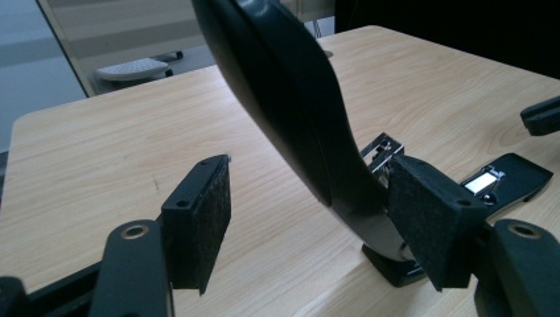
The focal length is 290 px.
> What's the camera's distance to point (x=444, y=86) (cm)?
It's roughly 48.7 centimetres from the lens.
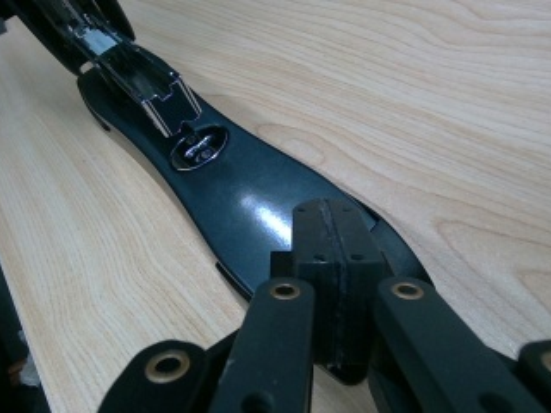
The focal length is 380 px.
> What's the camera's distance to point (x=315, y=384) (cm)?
It's roughly 9.2 centimetres from the lens.
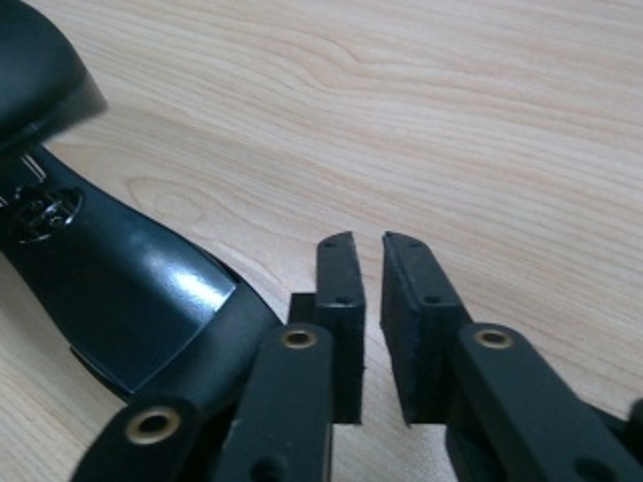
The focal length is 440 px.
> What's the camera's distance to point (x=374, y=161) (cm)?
It's roughly 18.0 centimetres from the lens.
